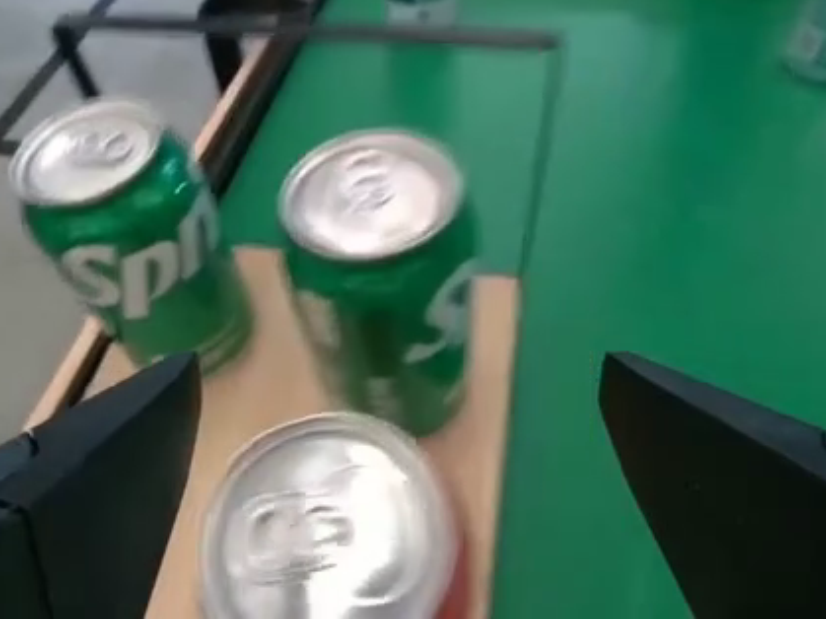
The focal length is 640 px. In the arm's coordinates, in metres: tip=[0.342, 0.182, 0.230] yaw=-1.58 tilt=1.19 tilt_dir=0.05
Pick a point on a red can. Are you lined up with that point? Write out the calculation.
Red can: pixel (328, 525)
Where the gripper would land if lowered vertically: (419, 501)
Error right in the picture ≈ -0.020 m
Error up in the picture ≈ -0.004 m
Picture right, in the arm's axes = (cos(yaw), sin(yaw)) = (cos(-1.58), sin(-1.58)) = (-0.009, -1.000)
Picture up, in the arm's axes = (-sin(yaw), cos(yaw)) = (1.000, -0.009)
Move = error right * picture right + error up * picture up = -0.020 * (-0.009, -1.000) + (-0.004) * (1.000, -0.009) = (-0.004, 0.020) m
Goal = tip + move = (0.342, 0.182) + (-0.004, 0.020) = (0.338, 0.202) m
Distance to move = sqrt((-0.004)^2 + 0.020^2) = 0.02040 m
Lined up (within 0.02 m)? 0.02040 >= 0.02, so no
